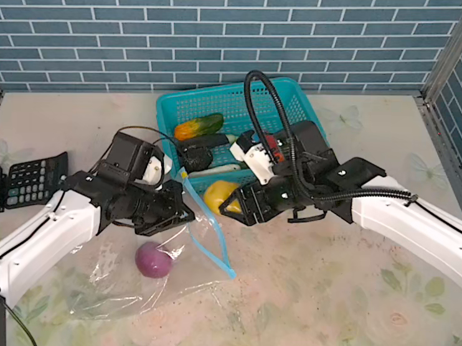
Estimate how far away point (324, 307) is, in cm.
87.5
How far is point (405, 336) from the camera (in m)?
0.840
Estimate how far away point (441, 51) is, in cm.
117.6
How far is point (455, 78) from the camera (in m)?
1.173
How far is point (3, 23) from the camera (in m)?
1.098
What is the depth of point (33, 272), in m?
0.505
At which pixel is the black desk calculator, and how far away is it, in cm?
(20, 175), 104.8 cm
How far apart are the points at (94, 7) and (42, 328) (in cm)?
69.1
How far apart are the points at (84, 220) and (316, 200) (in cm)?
30.5
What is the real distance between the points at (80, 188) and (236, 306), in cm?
43.3
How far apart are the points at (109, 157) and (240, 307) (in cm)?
41.2
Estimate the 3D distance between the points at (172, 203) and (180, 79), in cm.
56.0
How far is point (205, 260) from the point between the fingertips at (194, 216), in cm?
7.9
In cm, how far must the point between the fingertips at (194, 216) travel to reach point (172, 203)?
10.6
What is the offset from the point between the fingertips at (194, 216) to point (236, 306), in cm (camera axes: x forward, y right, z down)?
3.9, 8.0, 17.8
